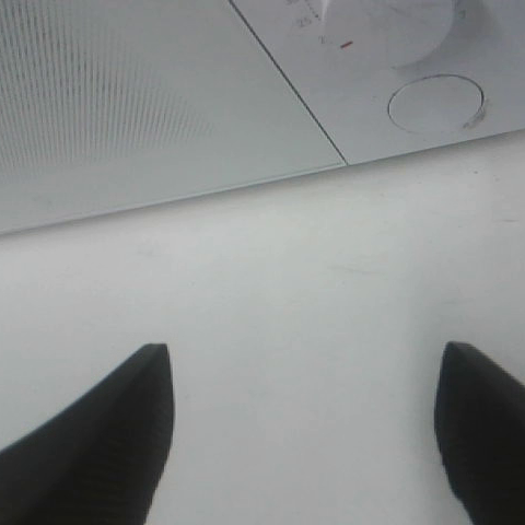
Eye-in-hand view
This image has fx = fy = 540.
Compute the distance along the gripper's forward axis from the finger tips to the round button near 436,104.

11.3 centimeters

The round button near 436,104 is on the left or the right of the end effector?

right

